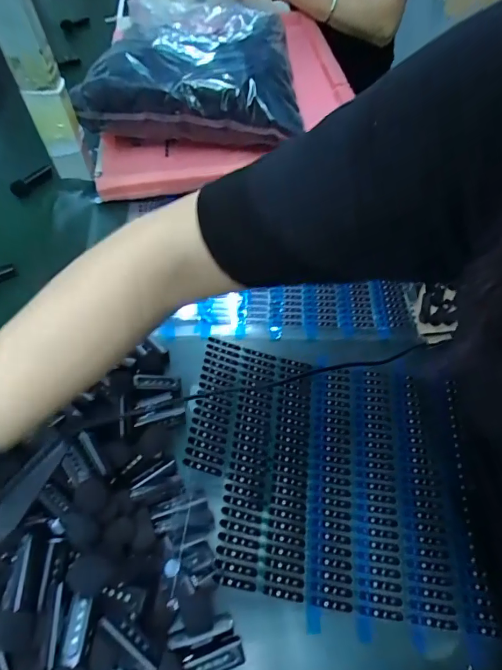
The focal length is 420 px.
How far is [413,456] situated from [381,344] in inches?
4.57

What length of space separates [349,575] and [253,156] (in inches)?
20.26

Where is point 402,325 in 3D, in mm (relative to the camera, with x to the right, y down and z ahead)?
(153, -9, 438)

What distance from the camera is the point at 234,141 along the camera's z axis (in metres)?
0.579

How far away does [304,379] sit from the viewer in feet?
1.328

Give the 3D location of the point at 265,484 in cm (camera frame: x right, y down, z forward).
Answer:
(1.1, 11.8, 33.2)

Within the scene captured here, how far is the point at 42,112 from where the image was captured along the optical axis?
504 millimetres

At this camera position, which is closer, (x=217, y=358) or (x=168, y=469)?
(x=168, y=469)

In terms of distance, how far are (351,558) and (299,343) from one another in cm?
19.7

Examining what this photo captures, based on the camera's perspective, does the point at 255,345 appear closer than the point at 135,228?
No

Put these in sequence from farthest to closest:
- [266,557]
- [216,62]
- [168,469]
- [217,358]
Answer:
[216,62] → [217,358] → [168,469] → [266,557]

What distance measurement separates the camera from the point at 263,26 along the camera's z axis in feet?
1.909

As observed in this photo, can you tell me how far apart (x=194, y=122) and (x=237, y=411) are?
1.295ft

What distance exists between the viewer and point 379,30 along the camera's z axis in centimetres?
82.2

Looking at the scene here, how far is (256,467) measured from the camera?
1.112ft

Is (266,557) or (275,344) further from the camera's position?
(275,344)

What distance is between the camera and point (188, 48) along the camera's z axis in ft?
1.744

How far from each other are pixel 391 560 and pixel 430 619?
1.66 inches

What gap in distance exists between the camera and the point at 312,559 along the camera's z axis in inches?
12.21

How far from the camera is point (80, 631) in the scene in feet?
0.811

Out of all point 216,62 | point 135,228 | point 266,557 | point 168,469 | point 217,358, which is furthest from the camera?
point 216,62

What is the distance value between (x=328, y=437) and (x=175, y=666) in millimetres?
201

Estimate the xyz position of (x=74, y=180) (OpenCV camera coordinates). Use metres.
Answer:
(-0.247, -0.216, 0.594)
